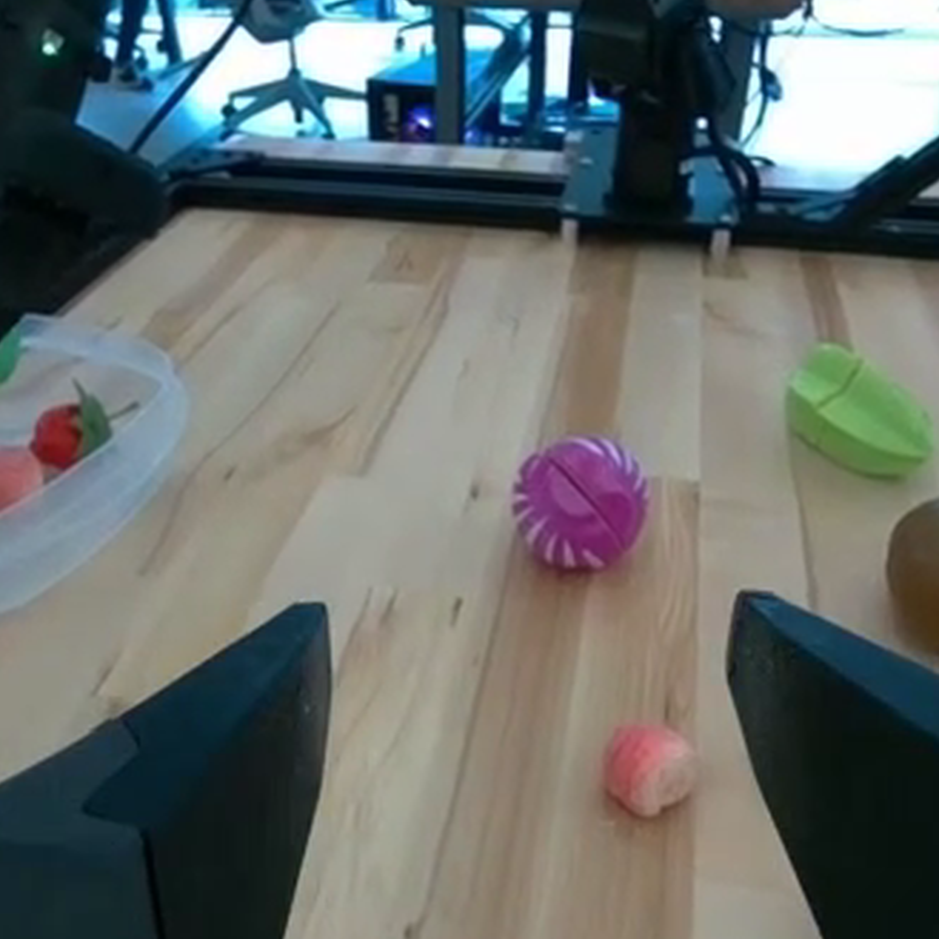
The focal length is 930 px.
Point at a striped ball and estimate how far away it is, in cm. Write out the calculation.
Location: (580, 486)
Edge pixels: (515, 503), (646, 503)
Size in pixels = 646 − 515 = 131 px
Real size ≈ 5.3 cm
Distance = focal length × real size ÷ size in pixels = 930 × 5.3 ÷ 131 = 37.6 cm
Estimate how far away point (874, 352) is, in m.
0.532
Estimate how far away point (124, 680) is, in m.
0.343
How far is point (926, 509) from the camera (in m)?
0.354
